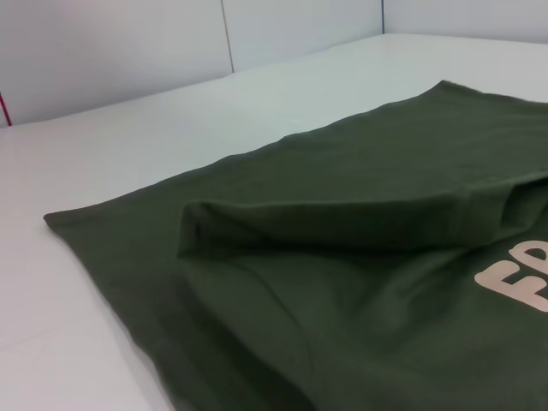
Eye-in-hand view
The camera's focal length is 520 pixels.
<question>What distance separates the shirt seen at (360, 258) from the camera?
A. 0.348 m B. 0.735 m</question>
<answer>A</answer>
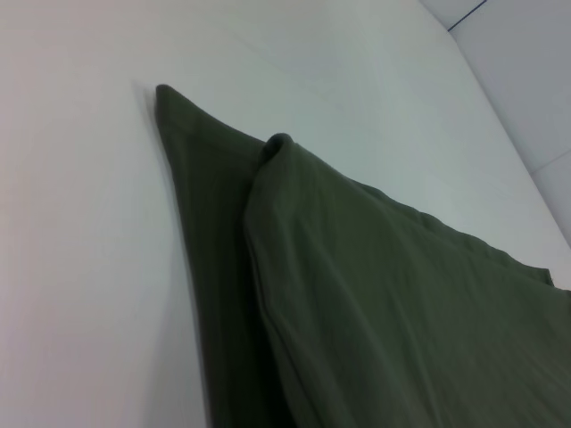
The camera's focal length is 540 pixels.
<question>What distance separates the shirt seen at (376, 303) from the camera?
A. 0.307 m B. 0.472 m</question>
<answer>A</answer>
